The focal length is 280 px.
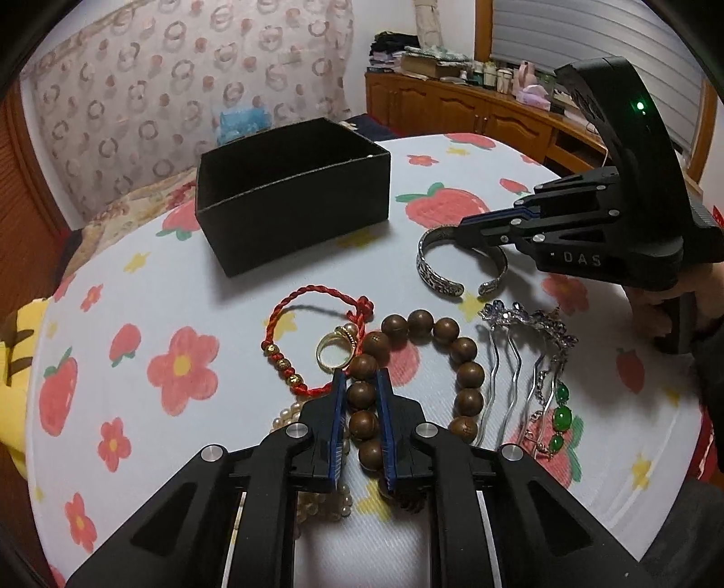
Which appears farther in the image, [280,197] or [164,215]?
[164,215]

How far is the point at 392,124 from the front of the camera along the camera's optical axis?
5.629 ft

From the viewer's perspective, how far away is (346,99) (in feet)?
5.569

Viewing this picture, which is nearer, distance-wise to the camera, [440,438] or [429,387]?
[440,438]

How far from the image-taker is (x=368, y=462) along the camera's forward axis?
0.103 m

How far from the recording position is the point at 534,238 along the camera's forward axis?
0.122 meters

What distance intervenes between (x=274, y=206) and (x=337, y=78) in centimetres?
212.3

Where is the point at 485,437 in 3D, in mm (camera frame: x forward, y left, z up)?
(111, -58, -61)

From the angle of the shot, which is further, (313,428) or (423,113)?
(423,113)

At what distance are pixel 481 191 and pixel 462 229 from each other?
0.097 metres

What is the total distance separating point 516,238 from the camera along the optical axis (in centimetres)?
14.3

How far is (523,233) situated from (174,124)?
208.3cm

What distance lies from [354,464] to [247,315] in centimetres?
10.5

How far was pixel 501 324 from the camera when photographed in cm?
14.3

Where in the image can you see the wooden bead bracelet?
(420, 375)

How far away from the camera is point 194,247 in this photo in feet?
0.664

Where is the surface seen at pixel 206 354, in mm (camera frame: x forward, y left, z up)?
(142, 90, -27)

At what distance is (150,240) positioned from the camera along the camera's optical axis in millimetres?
219
